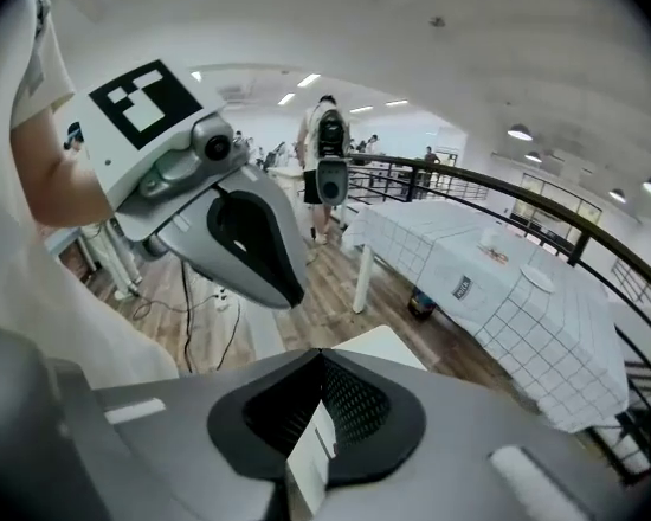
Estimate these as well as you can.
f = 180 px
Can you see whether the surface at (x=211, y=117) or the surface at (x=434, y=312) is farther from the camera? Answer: surface at (x=434, y=312)
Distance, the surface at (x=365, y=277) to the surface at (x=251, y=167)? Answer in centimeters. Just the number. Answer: 98.9
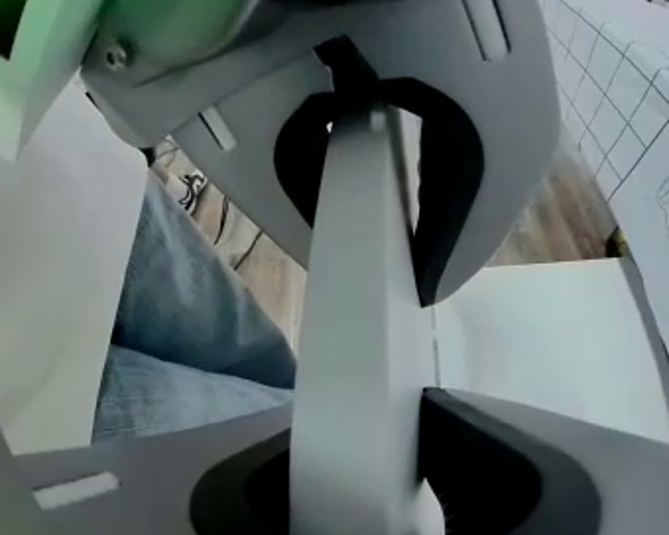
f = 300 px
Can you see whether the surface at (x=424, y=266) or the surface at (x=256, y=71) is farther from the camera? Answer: surface at (x=424, y=266)
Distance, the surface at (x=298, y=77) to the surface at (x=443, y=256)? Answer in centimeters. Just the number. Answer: 7.8
